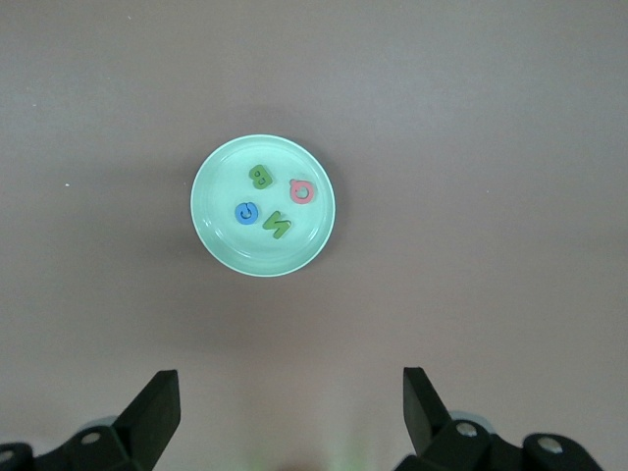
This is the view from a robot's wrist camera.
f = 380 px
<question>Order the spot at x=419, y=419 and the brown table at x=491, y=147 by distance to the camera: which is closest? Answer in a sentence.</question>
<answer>The spot at x=419, y=419 sits closer.</answer>
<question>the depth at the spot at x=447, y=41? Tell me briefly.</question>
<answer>Roughly 480 mm from the viewpoint.</answer>
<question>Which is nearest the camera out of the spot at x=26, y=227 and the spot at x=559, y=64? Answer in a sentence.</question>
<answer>The closer one is the spot at x=559, y=64.</answer>
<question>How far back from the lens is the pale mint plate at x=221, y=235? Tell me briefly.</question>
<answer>Roughly 547 mm from the viewpoint.</answer>
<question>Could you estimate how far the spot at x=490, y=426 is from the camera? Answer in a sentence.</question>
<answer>I'd estimate 634 mm.</answer>
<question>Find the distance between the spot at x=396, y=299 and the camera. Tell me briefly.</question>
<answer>Close to 576 mm.</answer>
